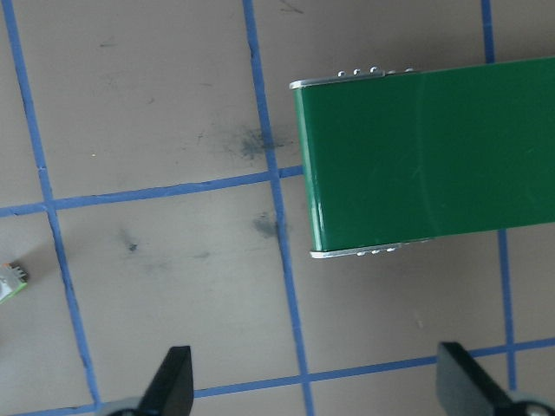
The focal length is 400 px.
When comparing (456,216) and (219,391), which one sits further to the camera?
(219,391)

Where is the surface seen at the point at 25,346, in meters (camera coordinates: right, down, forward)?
(-0.289, 0.159, 0.449)

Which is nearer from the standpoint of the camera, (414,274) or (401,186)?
(401,186)

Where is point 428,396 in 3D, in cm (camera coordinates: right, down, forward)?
(17.1, 22.3, 46.8)

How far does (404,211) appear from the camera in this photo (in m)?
0.36

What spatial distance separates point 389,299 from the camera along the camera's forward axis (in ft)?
1.48

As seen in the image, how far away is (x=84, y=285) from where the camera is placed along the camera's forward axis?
0.44 m

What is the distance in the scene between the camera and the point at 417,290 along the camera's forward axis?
0.45 m

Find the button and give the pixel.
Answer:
(342,74)

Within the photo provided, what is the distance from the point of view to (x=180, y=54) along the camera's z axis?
1.346 ft

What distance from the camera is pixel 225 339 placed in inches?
17.84

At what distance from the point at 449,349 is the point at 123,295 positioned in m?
0.39

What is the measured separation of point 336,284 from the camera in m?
0.45

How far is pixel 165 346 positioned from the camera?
0.45 metres

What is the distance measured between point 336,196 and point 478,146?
0.439ft

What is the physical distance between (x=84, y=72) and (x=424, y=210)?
0.36m

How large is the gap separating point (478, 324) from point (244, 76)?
37.8cm

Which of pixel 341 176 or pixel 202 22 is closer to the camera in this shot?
pixel 341 176
